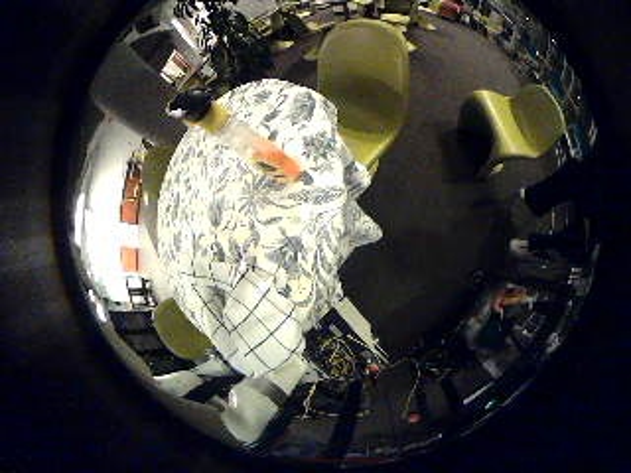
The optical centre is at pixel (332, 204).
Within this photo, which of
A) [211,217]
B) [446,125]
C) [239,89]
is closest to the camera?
[211,217]

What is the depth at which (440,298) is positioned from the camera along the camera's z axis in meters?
0.779

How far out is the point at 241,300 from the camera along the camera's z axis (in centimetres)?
21.2

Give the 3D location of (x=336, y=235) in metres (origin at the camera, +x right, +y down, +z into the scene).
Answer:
(0.000, 0.066, 0.251)

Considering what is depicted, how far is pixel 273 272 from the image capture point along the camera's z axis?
0.833 feet

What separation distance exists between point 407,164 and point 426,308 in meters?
1.087

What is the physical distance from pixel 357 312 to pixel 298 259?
0.871m

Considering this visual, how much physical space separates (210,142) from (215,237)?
1.110ft

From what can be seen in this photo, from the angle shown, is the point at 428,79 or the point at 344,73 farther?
the point at 428,79

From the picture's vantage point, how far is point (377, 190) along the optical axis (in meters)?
1.068

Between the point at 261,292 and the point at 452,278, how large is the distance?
120.3 centimetres

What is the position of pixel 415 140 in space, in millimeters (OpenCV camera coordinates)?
(658, -472, 1103)

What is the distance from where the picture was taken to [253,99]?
0.394m

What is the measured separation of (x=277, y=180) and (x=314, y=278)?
0.205 m

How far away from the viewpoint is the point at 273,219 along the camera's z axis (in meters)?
0.281

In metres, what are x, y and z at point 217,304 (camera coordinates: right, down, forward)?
(-0.271, 0.245, 0.229)

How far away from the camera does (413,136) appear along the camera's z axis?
1.116 meters

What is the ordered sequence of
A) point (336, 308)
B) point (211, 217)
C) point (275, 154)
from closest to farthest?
point (275, 154) < point (211, 217) < point (336, 308)

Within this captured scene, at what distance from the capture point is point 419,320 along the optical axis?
77.0 centimetres

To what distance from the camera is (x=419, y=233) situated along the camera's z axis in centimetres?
93.4

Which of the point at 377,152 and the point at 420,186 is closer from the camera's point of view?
the point at 377,152

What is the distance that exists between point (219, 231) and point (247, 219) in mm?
103

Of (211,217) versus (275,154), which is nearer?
(275,154)
